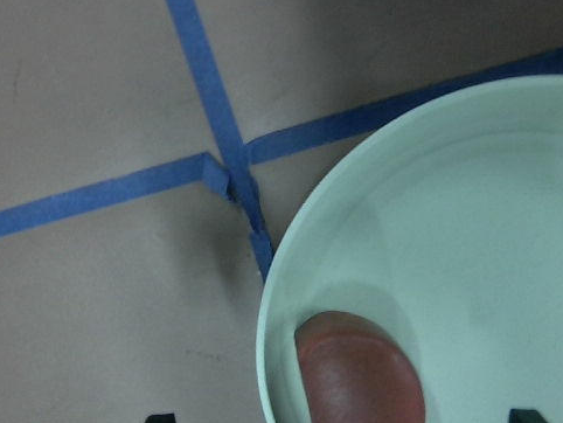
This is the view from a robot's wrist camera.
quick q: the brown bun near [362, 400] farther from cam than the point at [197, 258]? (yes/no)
No
